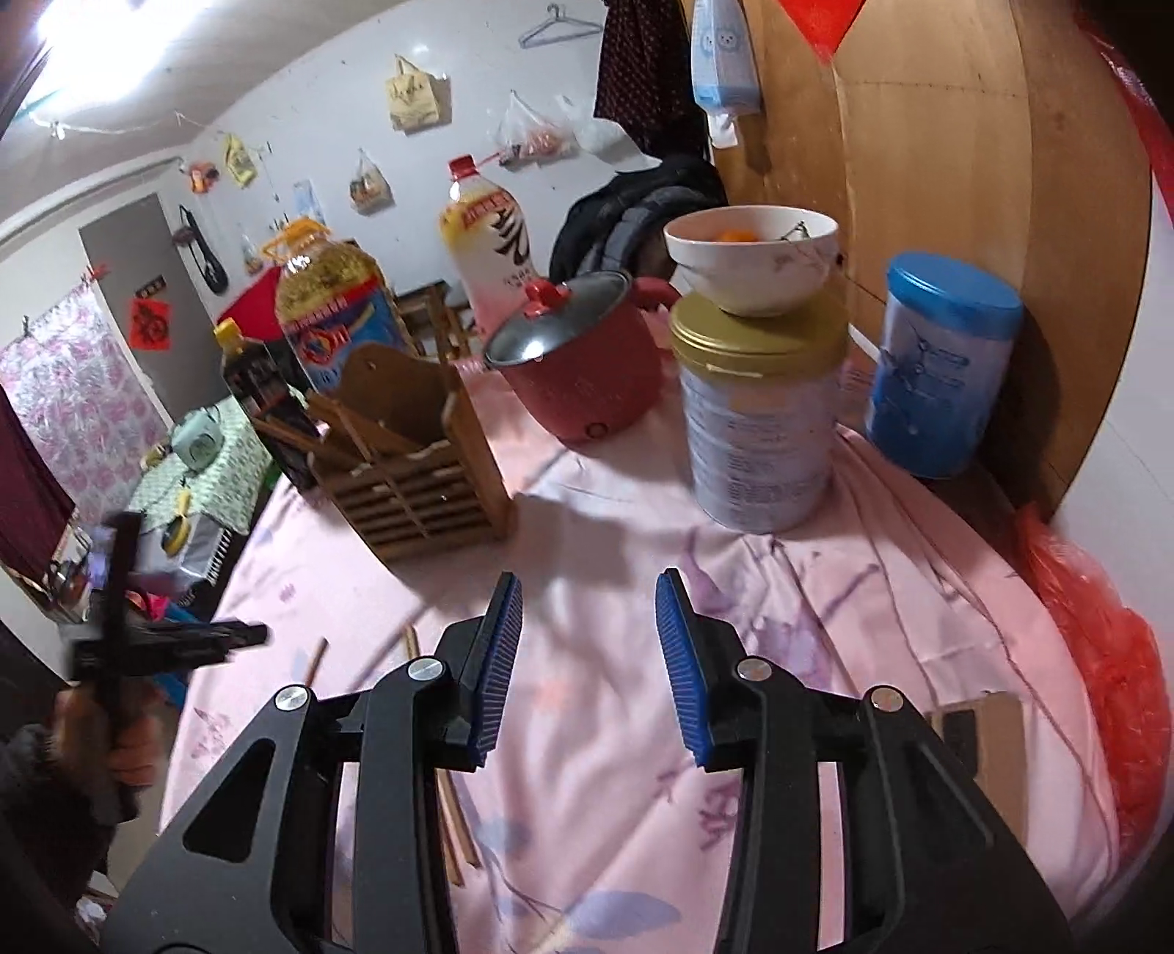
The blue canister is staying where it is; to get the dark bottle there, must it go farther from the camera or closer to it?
Closer.
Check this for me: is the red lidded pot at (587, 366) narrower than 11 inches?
Yes.
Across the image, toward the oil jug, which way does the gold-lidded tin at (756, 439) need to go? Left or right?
Left.
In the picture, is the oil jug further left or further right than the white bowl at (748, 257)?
Left.
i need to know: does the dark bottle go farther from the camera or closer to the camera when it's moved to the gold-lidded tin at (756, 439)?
Closer.
